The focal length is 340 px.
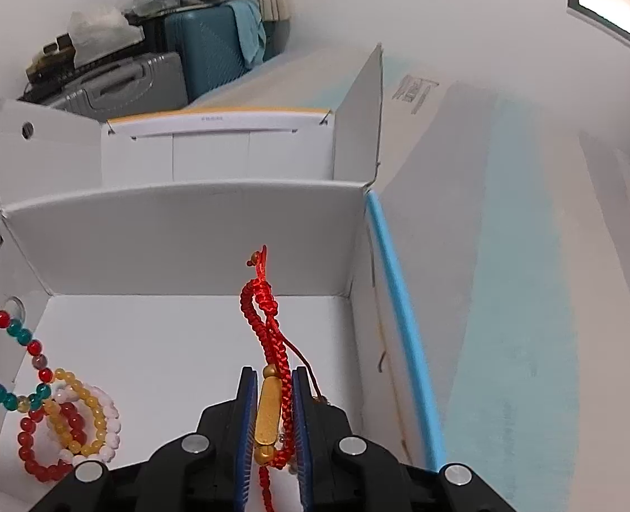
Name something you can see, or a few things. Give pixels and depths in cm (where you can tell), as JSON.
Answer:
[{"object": "red cord bracelet", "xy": [265, 315]}, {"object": "striped mattress", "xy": [546, 294], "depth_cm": 34.5}]

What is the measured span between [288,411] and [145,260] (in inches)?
8.87

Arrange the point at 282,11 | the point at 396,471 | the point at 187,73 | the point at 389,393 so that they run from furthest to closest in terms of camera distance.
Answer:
the point at 282,11
the point at 187,73
the point at 389,393
the point at 396,471

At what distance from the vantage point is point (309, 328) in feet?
0.95

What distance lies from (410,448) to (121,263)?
27.4 cm

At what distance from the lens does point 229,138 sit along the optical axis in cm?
44.4

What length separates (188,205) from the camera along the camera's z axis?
0.24m

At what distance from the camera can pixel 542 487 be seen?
185mm

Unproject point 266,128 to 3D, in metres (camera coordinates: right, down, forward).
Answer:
(-0.062, -0.176, 0.447)

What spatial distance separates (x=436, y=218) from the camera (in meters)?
0.44

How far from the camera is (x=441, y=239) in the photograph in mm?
403

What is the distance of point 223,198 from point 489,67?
1.09m

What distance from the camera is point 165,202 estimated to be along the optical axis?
0.24 meters

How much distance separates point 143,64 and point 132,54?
0.11 m

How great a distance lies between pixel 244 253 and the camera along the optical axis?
0.915 ft

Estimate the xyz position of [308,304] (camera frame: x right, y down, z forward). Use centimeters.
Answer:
(-0.6, 4.4, 31.0)

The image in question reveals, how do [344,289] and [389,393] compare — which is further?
[344,289]

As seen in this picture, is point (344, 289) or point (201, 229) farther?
point (344, 289)
